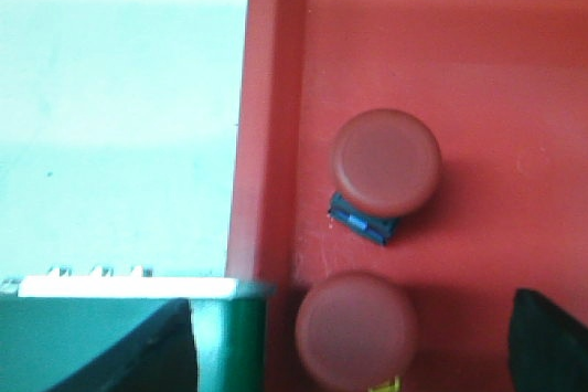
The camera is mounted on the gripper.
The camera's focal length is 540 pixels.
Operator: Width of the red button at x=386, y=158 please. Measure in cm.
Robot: 3.6 centimetres wide.
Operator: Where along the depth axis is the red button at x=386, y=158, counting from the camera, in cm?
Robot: Approximately 18.2 centimetres.
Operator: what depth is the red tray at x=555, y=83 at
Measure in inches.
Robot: 10.6 inches, roughly.
